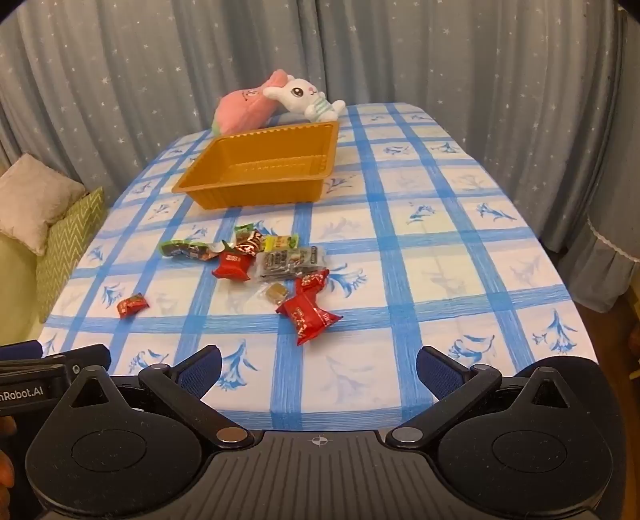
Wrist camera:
How far from the camera would you say the spot at (x=193, y=317) is?
[A] 33 centimeters [B] 51 centimeters
[A]
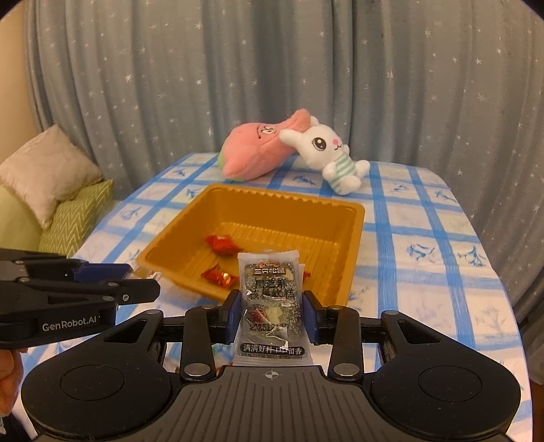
How far from the camera would you say the spot at (x=172, y=363) is?
[A] 25 centimeters [B] 15 centimeters
[A]
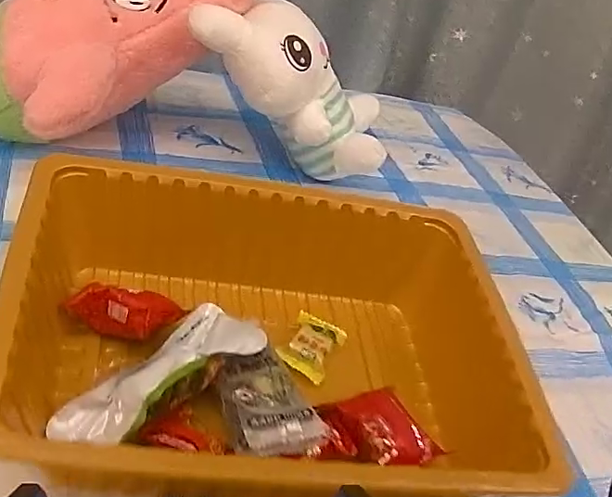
How far from the camera would you say the spot at (x=359, y=441) is?
[A] 34 centimeters [B] 185 centimeters [C] 105 centimeters [D] 59 centimeters
[A]
